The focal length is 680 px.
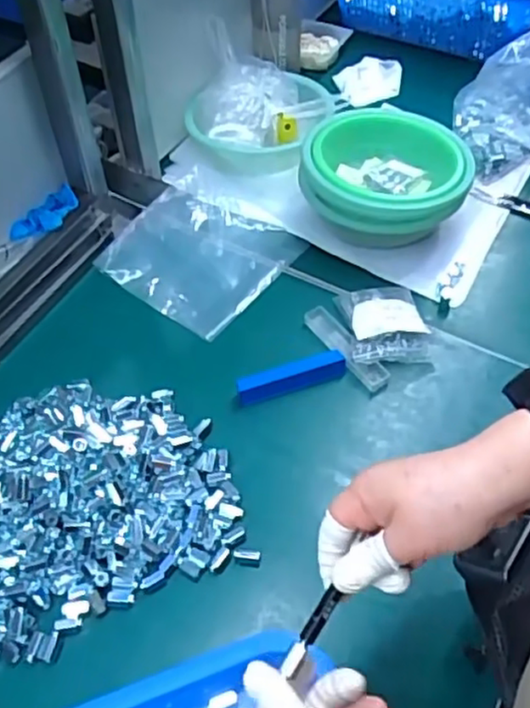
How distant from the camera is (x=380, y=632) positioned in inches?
21.06

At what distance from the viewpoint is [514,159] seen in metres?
0.869

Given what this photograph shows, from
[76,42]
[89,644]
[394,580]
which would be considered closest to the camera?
[394,580]

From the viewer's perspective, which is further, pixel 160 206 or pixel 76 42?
pixel 76 42

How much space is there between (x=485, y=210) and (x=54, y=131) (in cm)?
50.9

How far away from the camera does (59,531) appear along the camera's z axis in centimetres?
56.5

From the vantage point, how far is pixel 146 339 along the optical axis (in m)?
0.739

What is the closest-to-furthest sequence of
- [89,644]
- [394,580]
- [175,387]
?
[394,580]
[89,644]
[175,387]

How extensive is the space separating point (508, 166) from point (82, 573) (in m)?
0.691

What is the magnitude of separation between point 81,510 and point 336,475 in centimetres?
22.8

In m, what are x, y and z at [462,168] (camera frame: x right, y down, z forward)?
(0.220, -0.207, 0.763)

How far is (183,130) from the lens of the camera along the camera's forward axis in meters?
0.880

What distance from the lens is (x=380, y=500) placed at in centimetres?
39.0

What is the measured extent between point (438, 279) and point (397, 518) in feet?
1.373

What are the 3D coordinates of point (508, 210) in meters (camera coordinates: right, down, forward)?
(0.293, -0.174, 0.830)

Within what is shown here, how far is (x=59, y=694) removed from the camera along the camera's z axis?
52.5cm

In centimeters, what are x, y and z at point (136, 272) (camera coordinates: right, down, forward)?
(-14.7, -9.4, 77.3)

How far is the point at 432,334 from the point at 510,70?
39.9cm

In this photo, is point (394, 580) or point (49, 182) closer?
point (394, 580)

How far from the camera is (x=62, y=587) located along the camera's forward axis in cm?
55.5

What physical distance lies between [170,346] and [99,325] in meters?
0.086

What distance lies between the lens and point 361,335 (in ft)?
2.268

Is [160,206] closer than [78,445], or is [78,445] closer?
[78,445]
